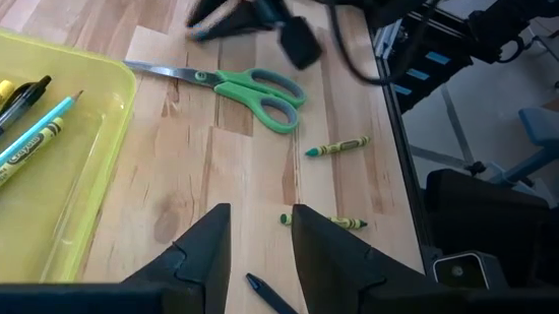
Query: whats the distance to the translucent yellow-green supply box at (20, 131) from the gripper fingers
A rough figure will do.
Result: 0.22 m
